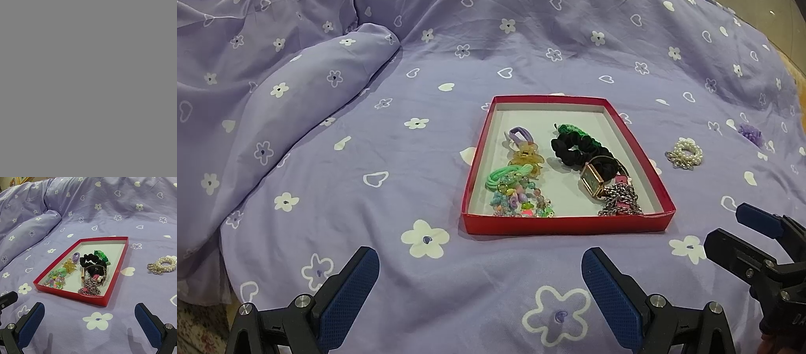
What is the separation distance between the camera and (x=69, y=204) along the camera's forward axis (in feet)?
2.257

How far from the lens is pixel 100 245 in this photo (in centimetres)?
42.5

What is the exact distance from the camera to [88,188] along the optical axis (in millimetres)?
559

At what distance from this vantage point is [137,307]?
0.096 metres

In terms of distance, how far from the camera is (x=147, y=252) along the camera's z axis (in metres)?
0.305

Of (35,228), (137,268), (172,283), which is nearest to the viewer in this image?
(172,283)

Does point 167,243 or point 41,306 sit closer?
point 41,306

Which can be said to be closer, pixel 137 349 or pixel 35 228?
pixel 137 349

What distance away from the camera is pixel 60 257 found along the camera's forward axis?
0.374 metres

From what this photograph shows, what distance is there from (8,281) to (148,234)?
60.2 centimetres

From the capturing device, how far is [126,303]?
175 mm

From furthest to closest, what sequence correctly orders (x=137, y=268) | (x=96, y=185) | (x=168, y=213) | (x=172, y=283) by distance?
(x=96, y=185), (x=168, y=213), (x=137, y=268), (x=172, y=283)

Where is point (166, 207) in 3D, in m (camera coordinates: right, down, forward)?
(0.403, -0.308, 0.395)

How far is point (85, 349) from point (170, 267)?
0.822ft

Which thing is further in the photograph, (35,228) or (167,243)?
(35,228)

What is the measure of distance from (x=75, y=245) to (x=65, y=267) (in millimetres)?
159

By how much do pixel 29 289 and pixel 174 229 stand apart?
0.612 m

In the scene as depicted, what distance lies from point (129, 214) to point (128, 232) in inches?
5.60

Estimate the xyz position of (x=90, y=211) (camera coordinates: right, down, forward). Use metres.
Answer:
(0.010, -0.332, 0.606)

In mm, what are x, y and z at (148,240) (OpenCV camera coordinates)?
(228, -99, 359)

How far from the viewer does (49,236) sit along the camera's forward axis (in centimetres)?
69.9

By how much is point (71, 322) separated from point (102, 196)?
637 mm

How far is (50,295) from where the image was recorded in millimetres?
233
